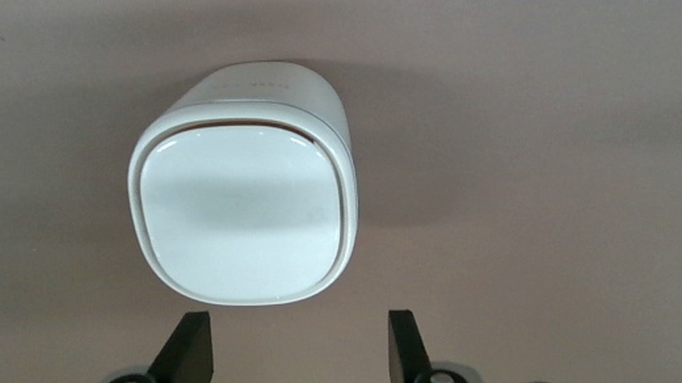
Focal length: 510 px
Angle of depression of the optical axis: 62°
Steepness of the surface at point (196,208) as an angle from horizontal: 1°
